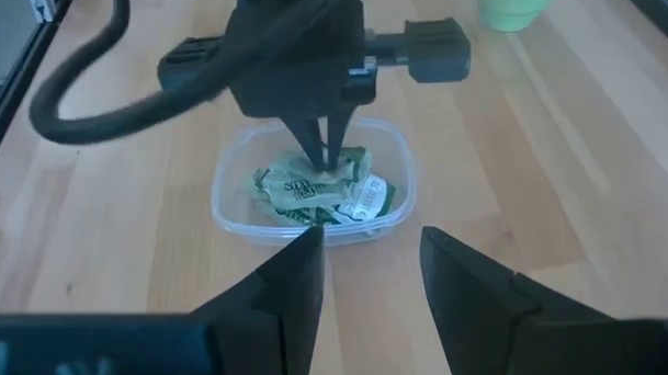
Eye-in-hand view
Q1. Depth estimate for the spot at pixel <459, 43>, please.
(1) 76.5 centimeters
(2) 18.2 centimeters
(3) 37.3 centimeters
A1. (2) 18.2 centimeters

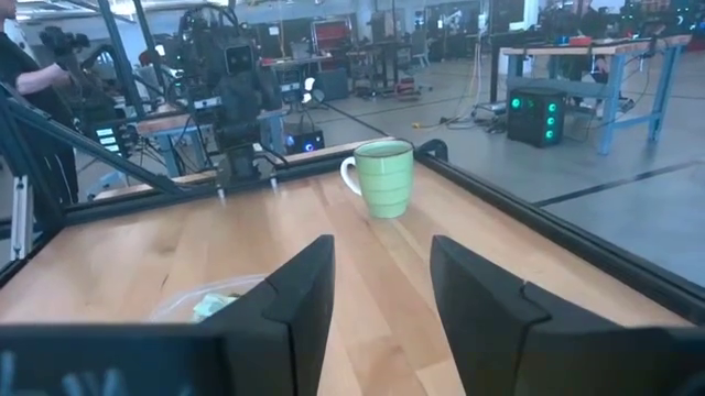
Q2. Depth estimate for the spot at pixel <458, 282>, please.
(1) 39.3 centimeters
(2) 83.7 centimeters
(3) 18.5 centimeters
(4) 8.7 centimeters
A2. (4) 8.7 centimeters

